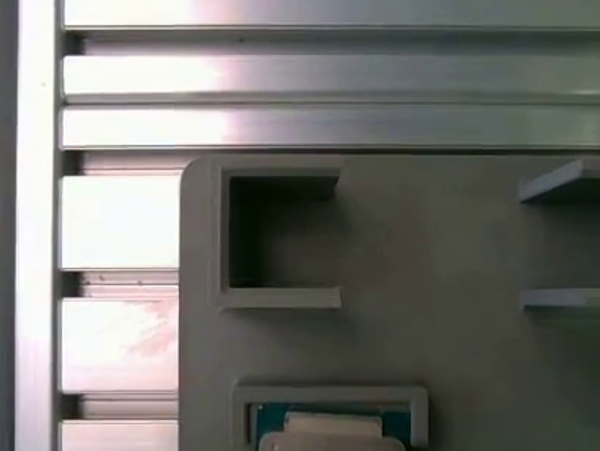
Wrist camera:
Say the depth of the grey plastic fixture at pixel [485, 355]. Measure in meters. 0.182 m
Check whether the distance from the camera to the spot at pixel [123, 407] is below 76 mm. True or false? False
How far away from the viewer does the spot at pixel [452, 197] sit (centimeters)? 18.7 cm
